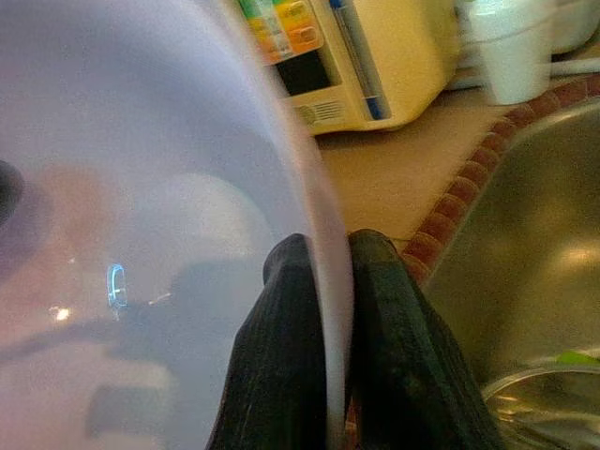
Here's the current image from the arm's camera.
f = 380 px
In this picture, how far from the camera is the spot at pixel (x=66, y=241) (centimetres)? Around 12.7 cm.
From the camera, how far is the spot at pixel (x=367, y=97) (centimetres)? Around 29.5 cm.
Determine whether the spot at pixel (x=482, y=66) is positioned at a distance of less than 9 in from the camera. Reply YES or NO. NO.
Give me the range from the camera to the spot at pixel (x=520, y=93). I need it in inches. Around 11.1 in.
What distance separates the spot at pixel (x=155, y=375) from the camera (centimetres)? Around 12.3 cm.
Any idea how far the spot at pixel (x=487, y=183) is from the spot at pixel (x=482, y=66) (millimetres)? Around 89 mm.
